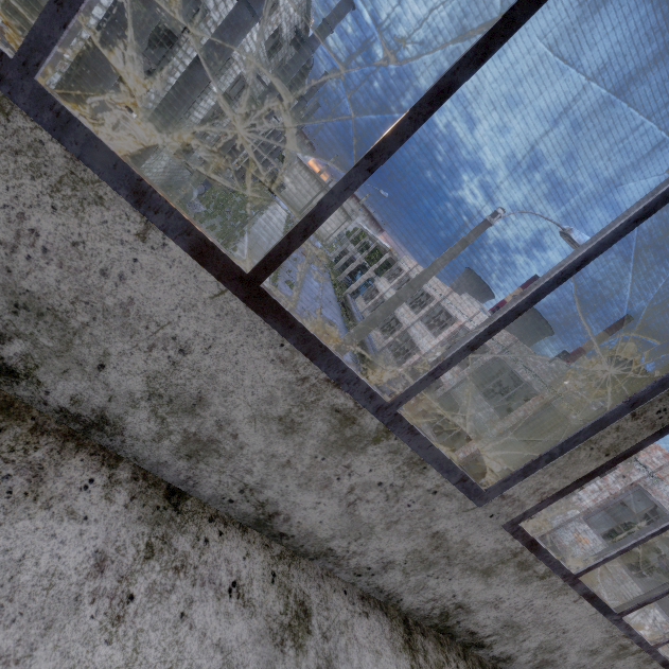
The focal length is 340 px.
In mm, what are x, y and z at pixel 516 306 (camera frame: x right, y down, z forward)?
(639, -96, 1192)

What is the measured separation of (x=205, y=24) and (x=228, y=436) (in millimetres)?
13133

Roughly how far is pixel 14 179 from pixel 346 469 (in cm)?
144

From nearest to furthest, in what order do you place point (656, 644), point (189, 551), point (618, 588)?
point (189, 551)
point (656, 644)
point (618, 588)

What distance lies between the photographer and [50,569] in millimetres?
929

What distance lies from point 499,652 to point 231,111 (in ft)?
74.1

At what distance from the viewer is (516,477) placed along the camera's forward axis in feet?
5.16

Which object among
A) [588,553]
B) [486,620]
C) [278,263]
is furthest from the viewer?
[588,553]

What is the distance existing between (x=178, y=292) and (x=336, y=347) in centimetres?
844

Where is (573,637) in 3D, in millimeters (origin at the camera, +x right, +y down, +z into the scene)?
(1624, 2066, 2321)

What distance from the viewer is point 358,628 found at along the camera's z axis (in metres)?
1.64

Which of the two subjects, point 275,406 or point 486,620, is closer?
point 275,406

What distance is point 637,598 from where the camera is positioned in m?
2.25

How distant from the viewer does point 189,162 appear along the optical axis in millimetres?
19324

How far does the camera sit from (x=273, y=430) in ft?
4.34

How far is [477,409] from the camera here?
1831 cm

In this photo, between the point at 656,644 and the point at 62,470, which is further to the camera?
the point at 656,644

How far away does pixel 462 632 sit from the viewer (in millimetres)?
2145

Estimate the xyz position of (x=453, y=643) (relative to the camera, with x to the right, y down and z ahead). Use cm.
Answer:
(76, 197, 217)

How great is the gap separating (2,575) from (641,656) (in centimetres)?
402

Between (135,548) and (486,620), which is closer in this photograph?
(135,548)

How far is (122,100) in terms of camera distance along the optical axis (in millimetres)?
10624

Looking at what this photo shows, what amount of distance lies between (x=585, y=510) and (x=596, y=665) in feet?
40.6
